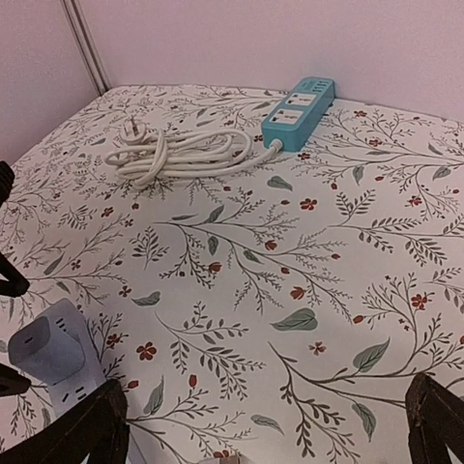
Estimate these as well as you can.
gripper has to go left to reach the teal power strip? no
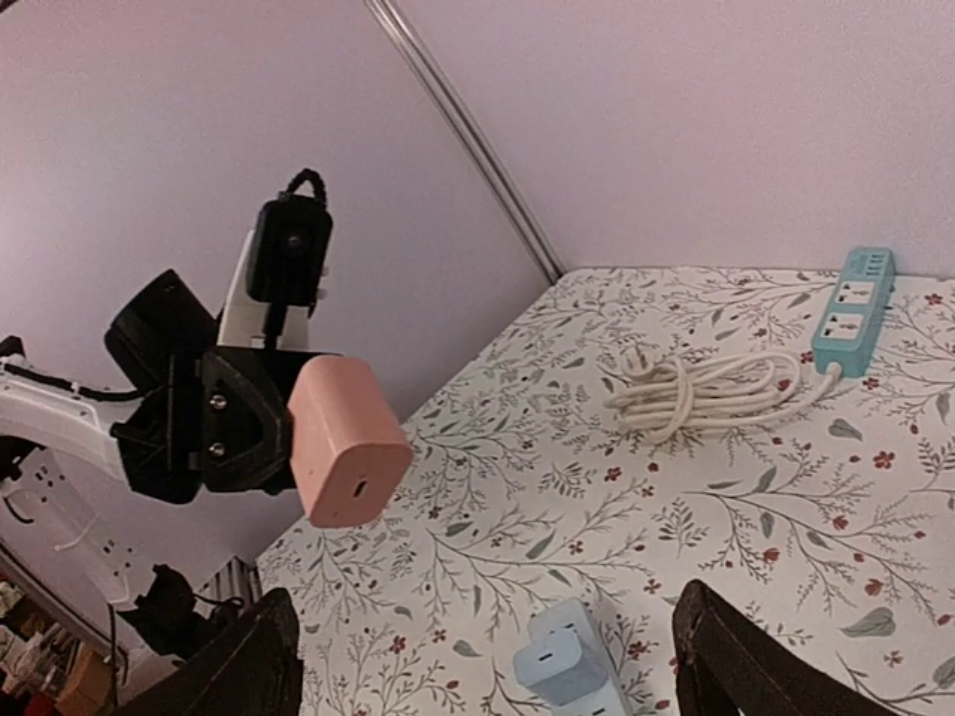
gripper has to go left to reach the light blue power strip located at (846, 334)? no
